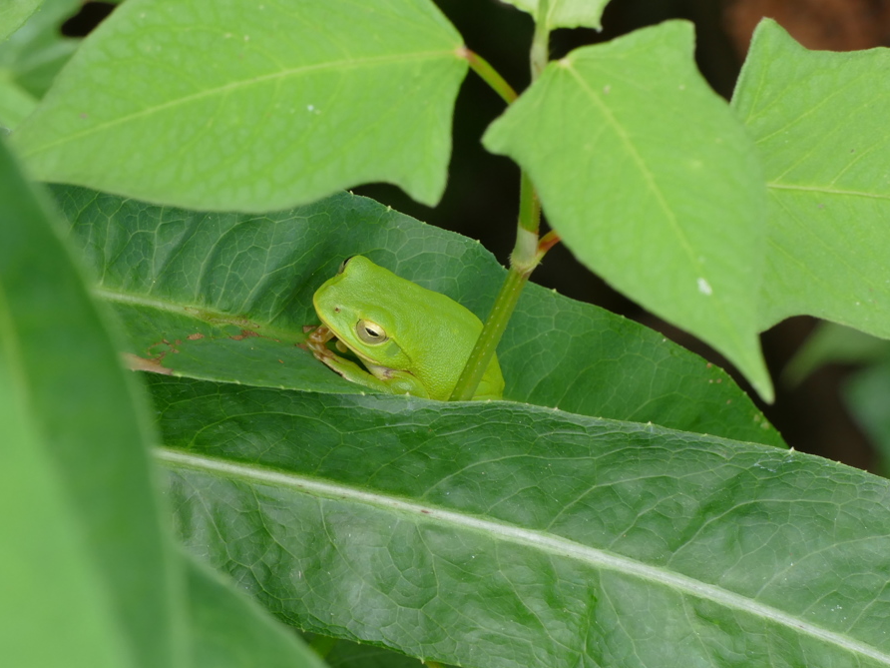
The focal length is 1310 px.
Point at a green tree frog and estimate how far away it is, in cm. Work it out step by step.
Pixel: (396, 334)
Edges: (314, 295), (503, 384)
Size in the image = √((503 - 314)² + (384 - 295)²) = 209 px
Real size ≈ 3.9 cm
Distance = focal length × real size / size in the image = 1310 × 3.9 / 209 = 24.4 cm
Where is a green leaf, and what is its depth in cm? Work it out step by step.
Pixel: (290, 253)
Edges: (76, 238), (780, 441)
Size in the image = √((780 - 76)² + (441 - 238)²) = 733 px
Real size ≈ 10.7 cm
Distance = focal length × real size / size in the image = 1310 × 10.7 / 733 = 19.1 cm
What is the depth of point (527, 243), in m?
0.160
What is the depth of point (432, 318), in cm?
24.0
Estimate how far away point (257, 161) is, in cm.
14.1
